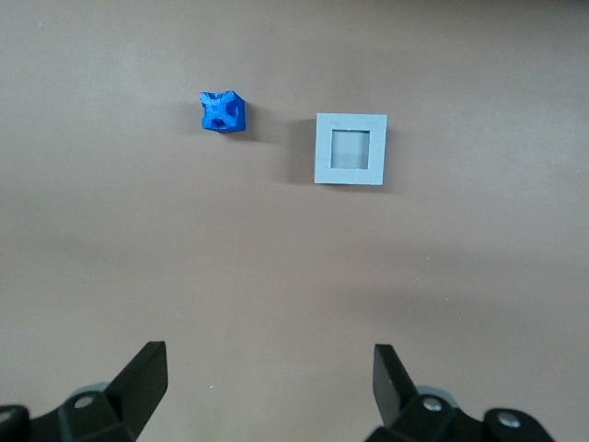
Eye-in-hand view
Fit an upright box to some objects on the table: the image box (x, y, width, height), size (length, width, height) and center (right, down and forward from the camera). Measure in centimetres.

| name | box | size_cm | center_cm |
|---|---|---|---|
| blue plastic cube | [200, 90, 47, 43] | [4.9, 4.8, 8.9] | [-9.3, -14.6, 48.9] |

